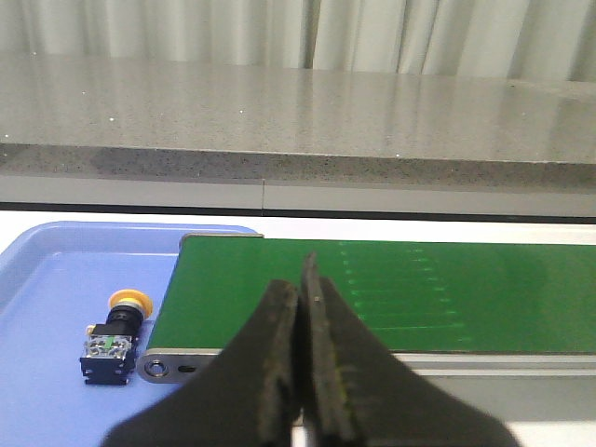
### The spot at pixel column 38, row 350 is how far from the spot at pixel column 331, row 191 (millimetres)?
Somewhere around 384 millimeters.

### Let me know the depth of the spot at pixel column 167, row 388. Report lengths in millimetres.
The spot at pixel column 167, row 388 sits about 361 millimeters away.

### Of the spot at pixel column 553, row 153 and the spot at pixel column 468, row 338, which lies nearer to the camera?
The spot at pixel column 468, row 338 is nearer the lens.

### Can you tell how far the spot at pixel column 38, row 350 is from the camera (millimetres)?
Approximately 392 millimeters.

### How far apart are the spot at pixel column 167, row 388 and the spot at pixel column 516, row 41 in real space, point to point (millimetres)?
The distance is about 1190 millimeters.

